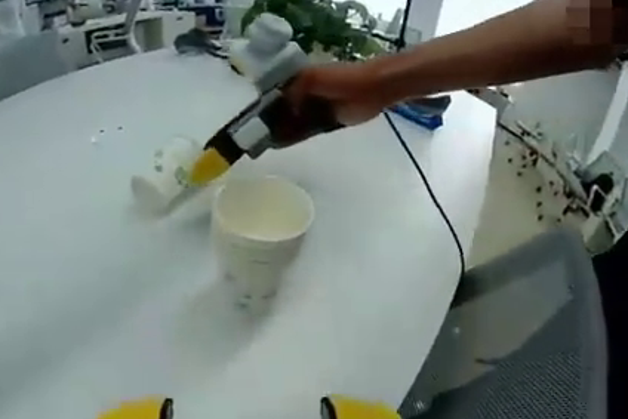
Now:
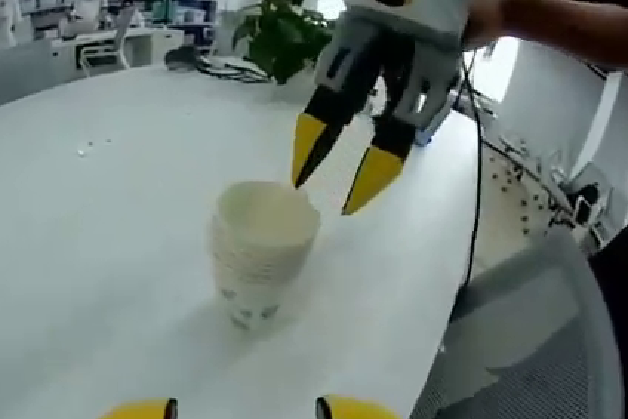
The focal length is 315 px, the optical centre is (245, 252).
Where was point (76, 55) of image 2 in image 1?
[86, 40]
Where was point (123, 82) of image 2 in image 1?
[134, 68]
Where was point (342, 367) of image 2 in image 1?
[340, 353]
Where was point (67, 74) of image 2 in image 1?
[78, 60]
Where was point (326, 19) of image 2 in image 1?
[335, 2]
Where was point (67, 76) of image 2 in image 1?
[78, 62]
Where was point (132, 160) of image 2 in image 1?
[142, 148]
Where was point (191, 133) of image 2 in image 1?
[200, 120]
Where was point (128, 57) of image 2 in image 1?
[139, 40]
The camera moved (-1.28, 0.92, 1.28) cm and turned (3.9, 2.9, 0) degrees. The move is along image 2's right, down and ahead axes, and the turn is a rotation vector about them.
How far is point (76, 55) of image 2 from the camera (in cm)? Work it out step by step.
Match in image 1: (86, 40)
Lens distortion: too large to triangulate
Depth by eye ≈ 206.1 cm
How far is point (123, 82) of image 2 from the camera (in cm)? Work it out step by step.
Match in image 1: (134, 68)
Lens distortion: too large to triangulate
Depth by eye ≈ 82.3 cm
